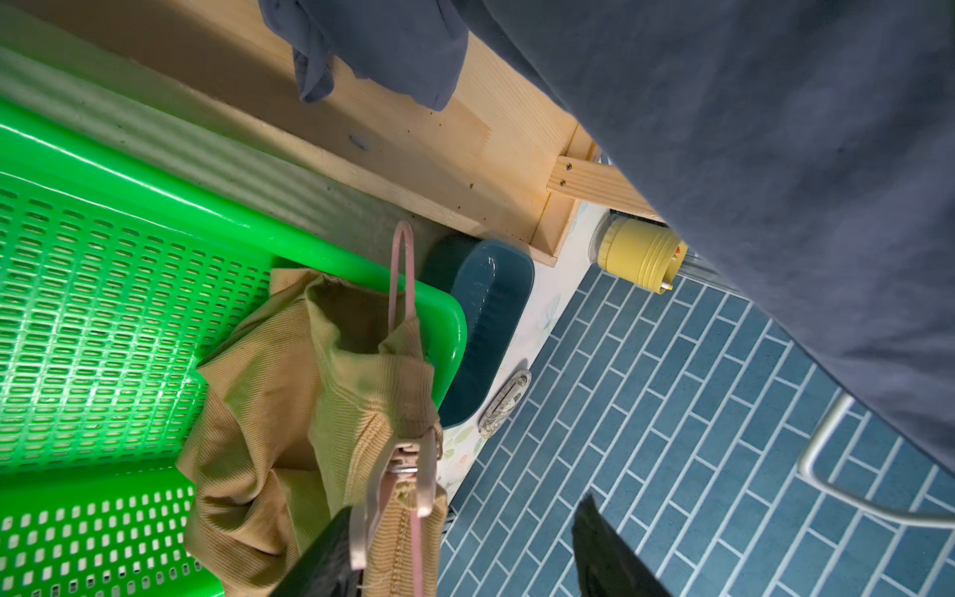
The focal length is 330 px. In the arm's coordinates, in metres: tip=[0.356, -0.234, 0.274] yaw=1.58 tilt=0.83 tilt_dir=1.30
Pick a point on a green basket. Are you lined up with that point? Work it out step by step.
Green basket: at (137, 262)
Where the gripper would land if lowered vertically: (204, 235)
Offset right in the image ~ -0.038 m
Offset up in the image ~ -0.006 m
Image right, in the arm's axes = (cos(yaw), sin(yaw)) = (cos(1.58), sin(1.58)) = (-0.009, 1.000)
Image up, in the arm's axes = (-sin(yaw), cos(yaw)) = (-1.000, -0.009)
Move = offset right * image right + offset up * image up = -0.038 * (-0.009, 1.000) + (-0.006) * (-1.000, -0.009) = (0.006, -0.038) m
Goal = tip + move = (0.356, -0.234) + (0.006, -0.038) = (0.362, -0.272) m
Distance to move = sqrt(0.006**2 + (-0.038)**2) = 0.038 m
Lined up (within 0.02 m)? 0.038 >= 0.02, so no
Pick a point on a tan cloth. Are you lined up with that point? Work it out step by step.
Tan cloth: at (303, 351)
Where the gripper would land if lowered vertically: (204, 235)
Offset right in the image ~ 0.020 m
Offset up in the image ~ -0.086 m
Image right, in the arm's axes = (cos(yaw), sin(yaw)) = (cos(1.58), sin(1.58)) = (-0.009, 1.000)
Image up, in the arm's axes = (-sin(yaw), cos(yaw)) = (-1.000, -0.009)
Move = offset right * image right + offset up * image up = 0.020 * (-0.009, 1.000) + (-0.086) * (-1.000, -0.009) = (0.086, 0.021) m
Goal = tip + move = (0.356, -0.234) + (0.086, 0.021) = (0.442, -0.213) m
Distance to move = sqrt(0.086**2 + 0.021**2) = 0.089 m
Lined up (within 0.02 m)? 0.089 >= 0.02, so no
